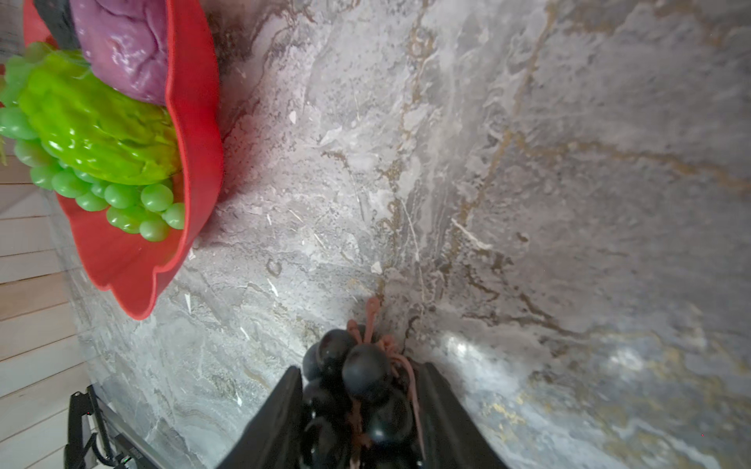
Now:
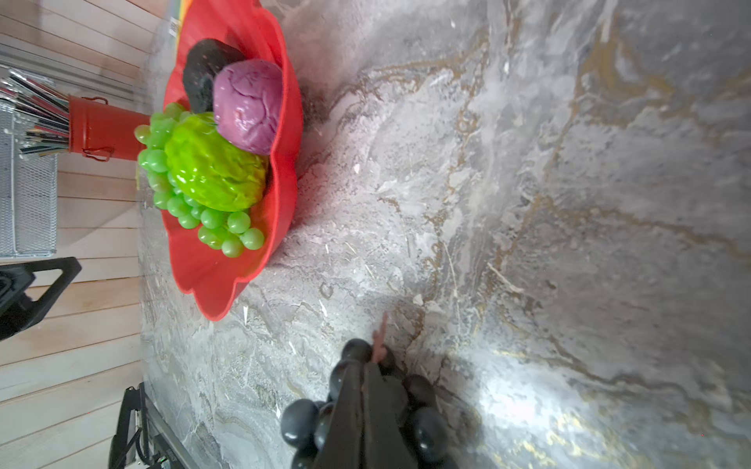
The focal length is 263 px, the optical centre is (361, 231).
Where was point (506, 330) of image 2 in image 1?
[473, 292]
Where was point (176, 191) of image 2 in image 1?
[62, 165]
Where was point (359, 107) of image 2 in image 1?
[287, 34]
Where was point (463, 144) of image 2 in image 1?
[417, 74]
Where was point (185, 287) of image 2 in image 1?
[101, 283]
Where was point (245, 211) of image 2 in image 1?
[165, 183]
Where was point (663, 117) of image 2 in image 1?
[658, 16]
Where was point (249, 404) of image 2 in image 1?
[208, 395]
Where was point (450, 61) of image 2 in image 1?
out of view
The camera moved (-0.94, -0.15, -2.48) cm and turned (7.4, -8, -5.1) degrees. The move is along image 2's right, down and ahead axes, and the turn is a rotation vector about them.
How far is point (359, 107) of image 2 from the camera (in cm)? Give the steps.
Same point in image 1: (287, 34)
Lens distortion: small, but non-square pixels can throw off triangulation
Depth: about 17.6 cm
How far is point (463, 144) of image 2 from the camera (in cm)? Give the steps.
Same point in image 1: (417, 74)
Lens distortion: small, but non-square pixels can throw off triangulation
Depth: about 13.2 cm
